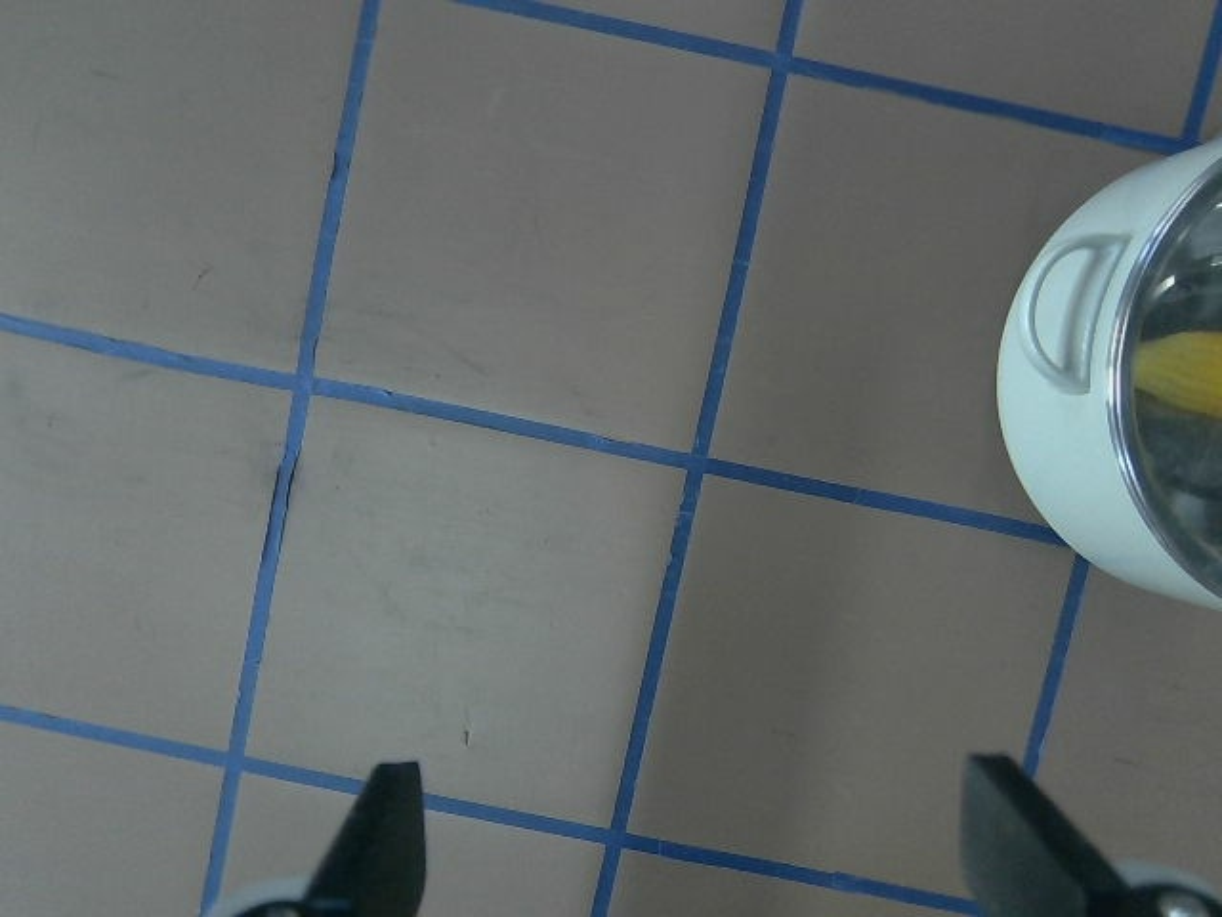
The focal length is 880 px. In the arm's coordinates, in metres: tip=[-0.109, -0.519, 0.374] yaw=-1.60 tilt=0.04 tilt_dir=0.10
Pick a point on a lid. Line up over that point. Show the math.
Lid: pixel (1169, 329)
Where the gripper would land: (641, 519)
Gap right in the picture ≈ 0.275 m
Gap up in the picture ≈ 0.105 m
Picture right, in the arm's axes = (cos(yaw), sin(yaw)) = (cos(-1.60), sin(-1.60)) = (-0.029, -1.000)
Picture up, in the arm's axes = (-sin(yaw), cos(yaw)) = (1.000, -0.029)
Move = gap right × picture right + gap up × picture up = 0.275 × (-0.029, -1.000) + 0.105 × (1.000, -0.029) = (0.097, -0.278) m
New position = tip + move = (-0.109, -0.519) + (0.097, -0.278) = (-0.012, -0.797) m
Distance to move = √(0.097² + (-0.278)²) = 0.294 m
Lined up to begin with (within 0.02 m)? 0.294 ≥ 0.02, so no
